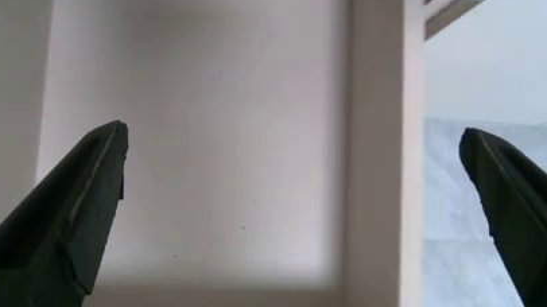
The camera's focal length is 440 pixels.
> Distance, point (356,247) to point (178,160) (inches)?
about 8.1 in
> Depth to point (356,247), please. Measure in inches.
about 17.6 in
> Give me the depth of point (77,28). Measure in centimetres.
about 45.5 cm
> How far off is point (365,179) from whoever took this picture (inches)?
about 16.7 in
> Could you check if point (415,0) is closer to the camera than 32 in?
yes
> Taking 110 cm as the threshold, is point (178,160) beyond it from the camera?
no
